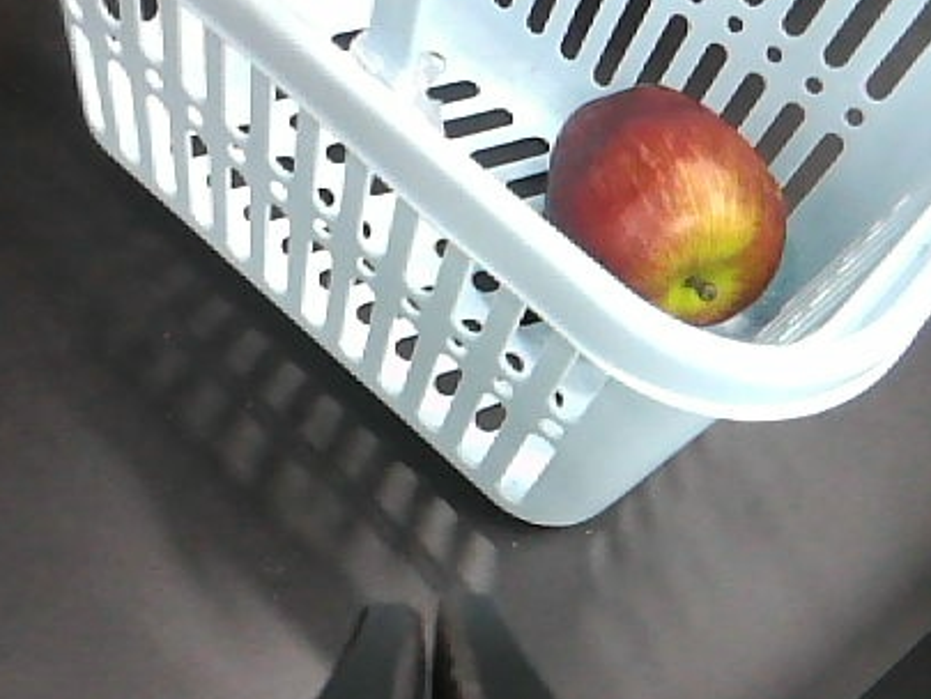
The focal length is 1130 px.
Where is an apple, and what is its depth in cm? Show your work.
Location: (665, 194)
Edges: (571, 118), (769, 279)
Size in pixels = √((769 − 571)² + (279 − 118)²) = 255 px
Physical size ≈ 8.1 cm
Distance = focal length × physical size ÷ size in pixels = 1130 × 8.1 ÷ 255 = 35.9 cm
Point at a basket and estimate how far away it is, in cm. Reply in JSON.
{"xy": [343, 74], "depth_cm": 23.4}
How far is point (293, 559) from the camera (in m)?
0.337
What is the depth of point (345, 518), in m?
0.348
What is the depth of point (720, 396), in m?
0.221
